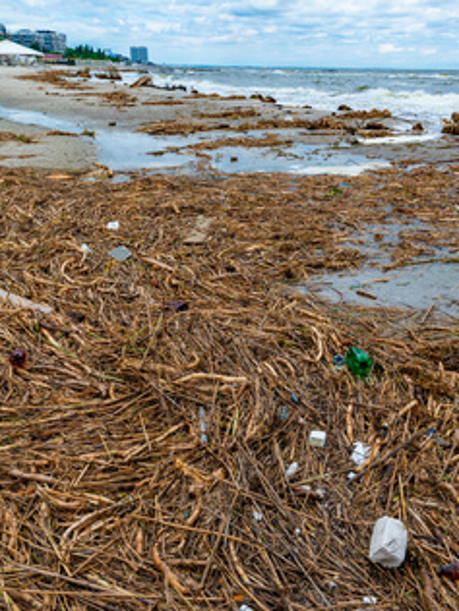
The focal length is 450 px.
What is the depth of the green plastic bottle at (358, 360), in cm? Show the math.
Edges: (358, 348), (358, 377)
Real size ≈ 17.3 cm
Apparent size = 377 - 348 = 29 px
Depth = focal length * real size / apparent size = 450 * 17.3 / 29 = 268.4 cm
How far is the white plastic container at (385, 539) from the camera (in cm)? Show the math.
Edges: (387, 516), (387, 568)
Real size ≈ 19.0 cm
Apparent size = 568 - 516 = 52 px
Depth = focal length * real size / apparent size = 450 * 19.0 / 52 = 164.4 cm
